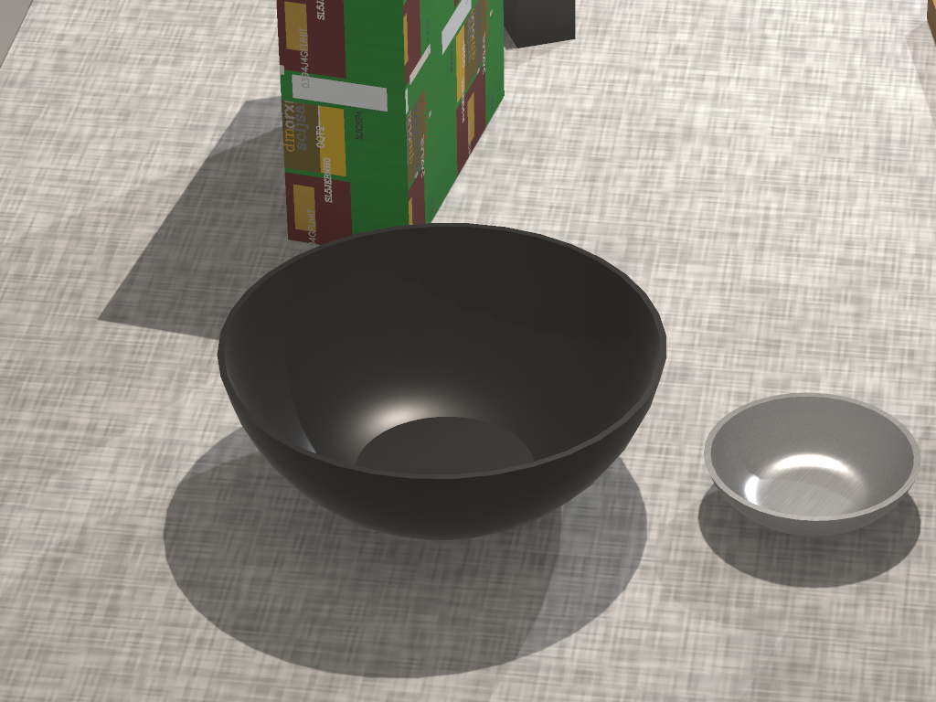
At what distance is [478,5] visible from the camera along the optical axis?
1.930m

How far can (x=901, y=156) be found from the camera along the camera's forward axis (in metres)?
1.953

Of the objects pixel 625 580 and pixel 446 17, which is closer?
pixel 625 580

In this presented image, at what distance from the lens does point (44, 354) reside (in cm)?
182.3

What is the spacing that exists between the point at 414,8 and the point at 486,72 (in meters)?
0.148

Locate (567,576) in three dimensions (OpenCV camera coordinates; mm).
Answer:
(42, 96, 1680)

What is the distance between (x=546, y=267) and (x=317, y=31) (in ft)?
0.533

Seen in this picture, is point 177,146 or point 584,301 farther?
point 177,146

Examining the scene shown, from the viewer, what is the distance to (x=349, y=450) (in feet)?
5.736

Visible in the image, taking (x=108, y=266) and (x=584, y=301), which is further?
(x=108, y=266)

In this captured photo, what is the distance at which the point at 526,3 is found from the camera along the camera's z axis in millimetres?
2032

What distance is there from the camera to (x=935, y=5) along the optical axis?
2.037m

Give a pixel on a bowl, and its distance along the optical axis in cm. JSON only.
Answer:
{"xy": [812, 462], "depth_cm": 173.7}

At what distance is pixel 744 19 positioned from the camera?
206.7cm

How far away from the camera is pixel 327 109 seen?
1848mm

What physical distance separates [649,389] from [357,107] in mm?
252

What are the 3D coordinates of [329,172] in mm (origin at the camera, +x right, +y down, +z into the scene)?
(-66, -85, 1869)

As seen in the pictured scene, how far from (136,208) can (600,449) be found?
0.370m
